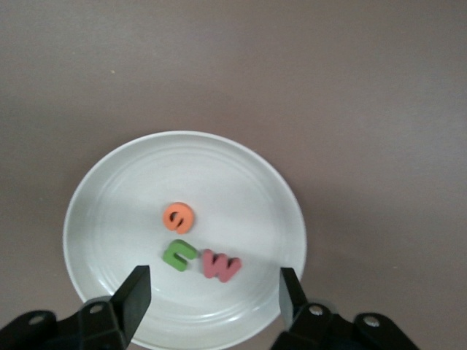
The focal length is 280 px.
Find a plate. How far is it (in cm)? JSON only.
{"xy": [249, 219], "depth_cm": 24.8}
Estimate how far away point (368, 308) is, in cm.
27.5
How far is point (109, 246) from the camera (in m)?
0.248
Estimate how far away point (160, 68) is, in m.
0.229
